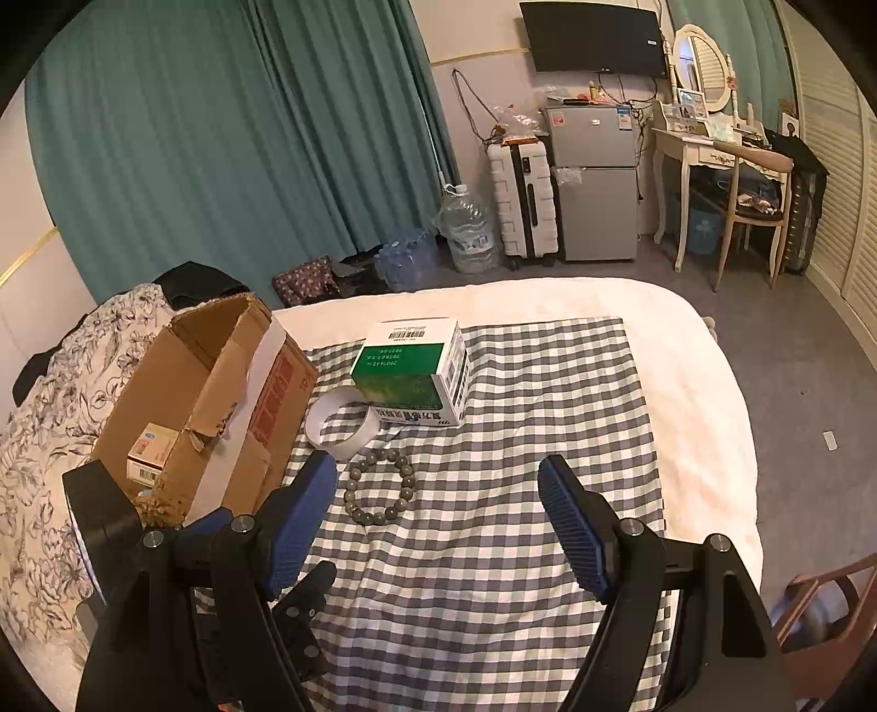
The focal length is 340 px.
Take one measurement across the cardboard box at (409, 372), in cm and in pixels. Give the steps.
Real size ≈ 10.0 cm
Edge pixels: (407, 422), (413, 319)
Size in the image = √((413 - 407)² + (422 - 319)²) = 103 px
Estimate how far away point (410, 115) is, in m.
1.514
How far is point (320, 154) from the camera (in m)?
1.723
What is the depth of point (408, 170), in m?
1.739
